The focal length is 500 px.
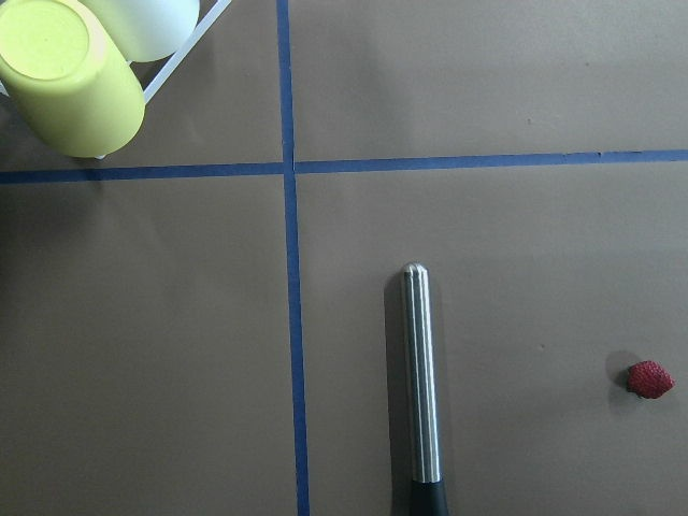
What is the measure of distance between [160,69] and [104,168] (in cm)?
9.1

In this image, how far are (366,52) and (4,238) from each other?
330mm

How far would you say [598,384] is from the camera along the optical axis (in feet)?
1.382

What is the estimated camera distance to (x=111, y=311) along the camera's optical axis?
0.402 m

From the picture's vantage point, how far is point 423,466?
1.289 ft

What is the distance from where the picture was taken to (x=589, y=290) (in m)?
0.423

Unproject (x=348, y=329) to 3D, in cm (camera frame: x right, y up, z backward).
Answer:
(0.4, -5.6, -41.2)

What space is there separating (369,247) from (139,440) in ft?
0.792

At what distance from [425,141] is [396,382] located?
202mm

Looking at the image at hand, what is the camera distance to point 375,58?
1.374 feet

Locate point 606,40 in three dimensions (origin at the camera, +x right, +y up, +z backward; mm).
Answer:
(226, 191, -430)

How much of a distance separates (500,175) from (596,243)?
0.329 ft

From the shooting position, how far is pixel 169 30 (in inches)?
12.33

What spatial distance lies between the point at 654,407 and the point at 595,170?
208 millimetres

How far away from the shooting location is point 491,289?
0.419 m

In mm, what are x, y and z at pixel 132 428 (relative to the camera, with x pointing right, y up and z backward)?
(-169, -134, -400)

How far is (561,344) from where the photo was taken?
42.1 centimetres

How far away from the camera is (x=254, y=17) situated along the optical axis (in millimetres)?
414
